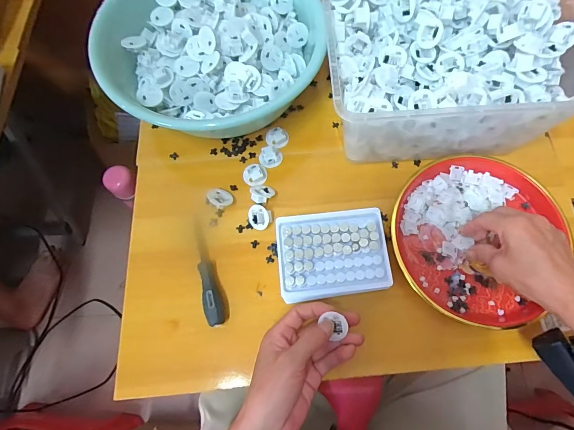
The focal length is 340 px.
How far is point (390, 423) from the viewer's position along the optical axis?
461 millimetres

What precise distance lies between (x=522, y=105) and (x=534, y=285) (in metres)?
0.195

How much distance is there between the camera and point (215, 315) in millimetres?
399

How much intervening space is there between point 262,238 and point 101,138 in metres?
0.639

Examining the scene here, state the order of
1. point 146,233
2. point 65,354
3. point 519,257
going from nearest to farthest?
point 519,257
point 146,233
point 65,354

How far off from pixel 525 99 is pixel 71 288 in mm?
975

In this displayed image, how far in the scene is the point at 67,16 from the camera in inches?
30.62

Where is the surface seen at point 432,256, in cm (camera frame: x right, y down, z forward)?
(18.7, 5.3, 41.9)

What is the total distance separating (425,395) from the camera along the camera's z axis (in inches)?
17.84

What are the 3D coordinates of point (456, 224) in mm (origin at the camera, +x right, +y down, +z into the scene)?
(222, 13, 424)

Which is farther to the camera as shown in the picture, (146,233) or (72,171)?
(72,171)

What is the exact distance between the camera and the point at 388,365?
1.253 ft

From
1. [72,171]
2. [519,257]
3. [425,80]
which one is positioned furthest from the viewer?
[72,171]

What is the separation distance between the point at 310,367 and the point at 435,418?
0.702ft

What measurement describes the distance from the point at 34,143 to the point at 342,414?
814mm

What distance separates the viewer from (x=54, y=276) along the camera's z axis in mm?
859

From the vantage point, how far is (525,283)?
0.322m

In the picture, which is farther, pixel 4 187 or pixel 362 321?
pixel 4 187

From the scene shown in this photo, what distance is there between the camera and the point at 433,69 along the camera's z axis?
39.7 cm

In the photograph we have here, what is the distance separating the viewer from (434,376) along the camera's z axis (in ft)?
1.509

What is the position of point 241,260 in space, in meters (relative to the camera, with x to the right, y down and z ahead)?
(-0.056, 0.057, 0.436)

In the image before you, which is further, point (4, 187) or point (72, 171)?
point (72, 171)
